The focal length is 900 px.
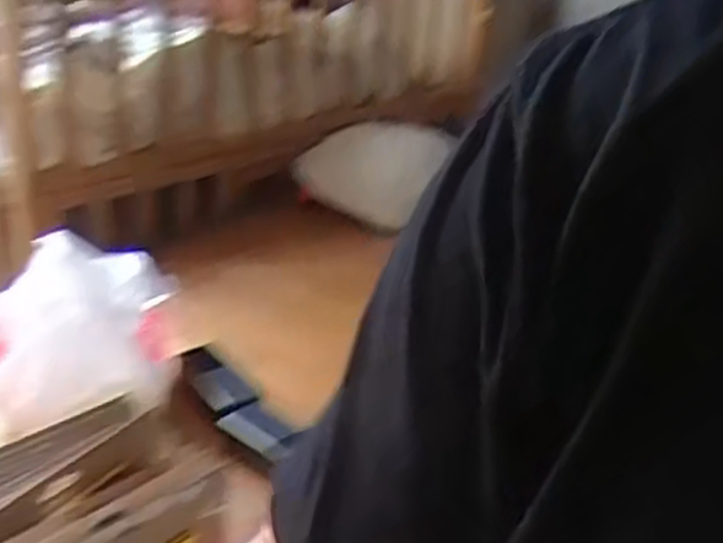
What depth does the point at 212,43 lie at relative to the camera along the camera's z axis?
4.583 ft

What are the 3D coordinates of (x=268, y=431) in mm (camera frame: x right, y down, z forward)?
(-97, 167, 936)

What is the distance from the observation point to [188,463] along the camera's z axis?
2.287 ft

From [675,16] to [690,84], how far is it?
0.082 ft

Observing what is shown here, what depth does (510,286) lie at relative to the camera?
245 mm

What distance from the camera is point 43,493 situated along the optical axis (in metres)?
0.644

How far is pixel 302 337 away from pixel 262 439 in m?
0.286

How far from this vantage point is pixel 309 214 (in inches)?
56.95

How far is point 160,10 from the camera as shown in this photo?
1.499m

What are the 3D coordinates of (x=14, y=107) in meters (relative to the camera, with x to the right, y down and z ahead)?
(-0.449, -0.212, 1.149)

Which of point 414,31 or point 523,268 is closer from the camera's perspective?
point 523,268

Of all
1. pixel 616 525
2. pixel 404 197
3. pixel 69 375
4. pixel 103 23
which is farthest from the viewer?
pixel 404 197

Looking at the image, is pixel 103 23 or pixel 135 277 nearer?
pixel 135 277

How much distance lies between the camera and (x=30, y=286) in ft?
3.083

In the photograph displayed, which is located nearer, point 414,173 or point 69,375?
point 69,375

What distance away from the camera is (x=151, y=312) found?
102.3 cm

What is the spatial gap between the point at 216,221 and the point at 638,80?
55.42 inches

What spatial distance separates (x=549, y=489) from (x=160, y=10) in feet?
4.602

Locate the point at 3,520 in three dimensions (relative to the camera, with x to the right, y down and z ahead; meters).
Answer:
(-0.249, 0.173, 0.619)

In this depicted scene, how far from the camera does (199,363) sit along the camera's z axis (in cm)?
107.2

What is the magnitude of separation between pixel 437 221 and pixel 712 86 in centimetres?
8.7

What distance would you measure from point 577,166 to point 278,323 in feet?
3.143

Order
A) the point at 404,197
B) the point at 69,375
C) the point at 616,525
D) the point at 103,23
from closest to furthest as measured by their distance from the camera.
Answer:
the point at 616,525, the point at 69,375, the point at 103,23, the point at 404,197
